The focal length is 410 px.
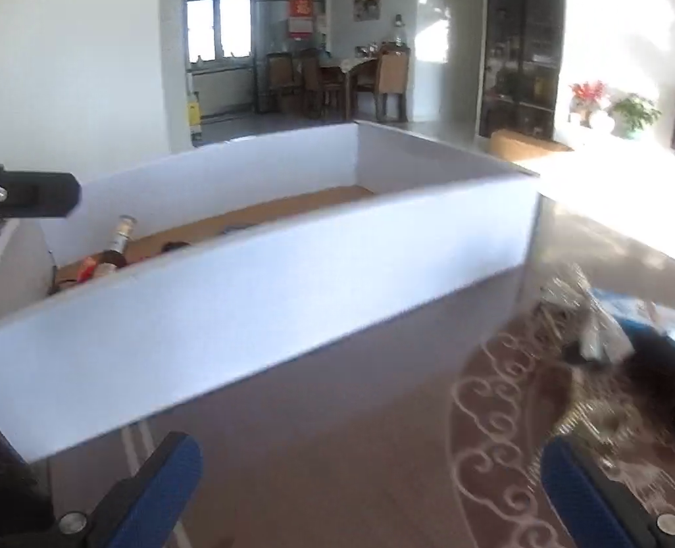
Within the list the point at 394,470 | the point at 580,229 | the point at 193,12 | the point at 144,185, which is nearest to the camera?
the point at 394,470

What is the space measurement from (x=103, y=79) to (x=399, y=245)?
77.05 inches

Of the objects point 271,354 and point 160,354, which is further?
point 271,354

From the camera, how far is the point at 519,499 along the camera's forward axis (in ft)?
0.549

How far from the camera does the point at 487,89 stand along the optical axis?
3282 mm

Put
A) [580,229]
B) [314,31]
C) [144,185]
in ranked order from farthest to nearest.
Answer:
[314,31]
[580,229]
[144,185]

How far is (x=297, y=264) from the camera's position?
0.249m

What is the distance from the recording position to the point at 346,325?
11.55 inches

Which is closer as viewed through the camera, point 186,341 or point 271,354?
point 186,341

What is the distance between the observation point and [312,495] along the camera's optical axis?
0.180 meters

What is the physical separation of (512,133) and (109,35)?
2.898 meters

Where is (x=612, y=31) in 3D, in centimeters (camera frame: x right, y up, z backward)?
(200.8, 193.9, -214.0)

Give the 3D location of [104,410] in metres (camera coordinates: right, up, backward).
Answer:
(-0.148, -0.080, -0.212)

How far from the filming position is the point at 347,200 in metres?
0.539

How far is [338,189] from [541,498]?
48.4 cm

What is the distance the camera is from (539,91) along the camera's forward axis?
2836mm

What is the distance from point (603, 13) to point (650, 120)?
36.69 inches

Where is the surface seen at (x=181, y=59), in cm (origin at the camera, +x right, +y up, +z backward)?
(-137.0, 188.6, -298.3)

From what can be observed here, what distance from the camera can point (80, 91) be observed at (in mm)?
1509

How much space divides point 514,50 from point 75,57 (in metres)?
3.212

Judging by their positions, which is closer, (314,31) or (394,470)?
(394,470)

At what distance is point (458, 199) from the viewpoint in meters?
0.298

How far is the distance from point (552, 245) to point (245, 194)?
380 mm
